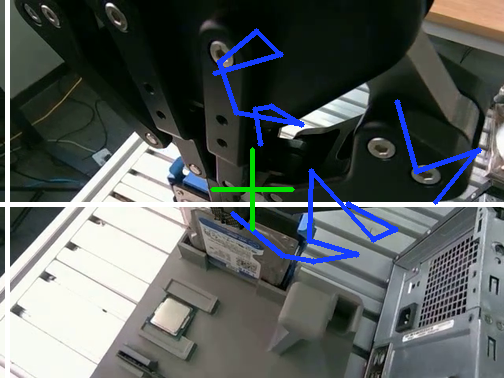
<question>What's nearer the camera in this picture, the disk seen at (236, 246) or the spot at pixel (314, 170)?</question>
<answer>the spot at pixel (314, 170)</answer>
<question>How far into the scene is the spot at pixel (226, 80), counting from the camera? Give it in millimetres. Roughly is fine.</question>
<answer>69 millimeters</answer>
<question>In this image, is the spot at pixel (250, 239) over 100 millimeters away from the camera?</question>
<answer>yep</answer>
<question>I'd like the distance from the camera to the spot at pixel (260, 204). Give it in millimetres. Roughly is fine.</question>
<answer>137 millimeters</answer>
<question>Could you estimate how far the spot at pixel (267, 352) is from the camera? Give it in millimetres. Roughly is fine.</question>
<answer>308 millimeters</answer>
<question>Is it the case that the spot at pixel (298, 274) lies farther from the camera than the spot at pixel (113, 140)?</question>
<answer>nope</answer>
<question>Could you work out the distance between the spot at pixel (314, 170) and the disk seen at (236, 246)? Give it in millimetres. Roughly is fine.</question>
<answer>182 millimeters</answer>
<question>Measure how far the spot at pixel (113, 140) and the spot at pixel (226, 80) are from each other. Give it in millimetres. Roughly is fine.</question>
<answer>1597 millimeters</answer>
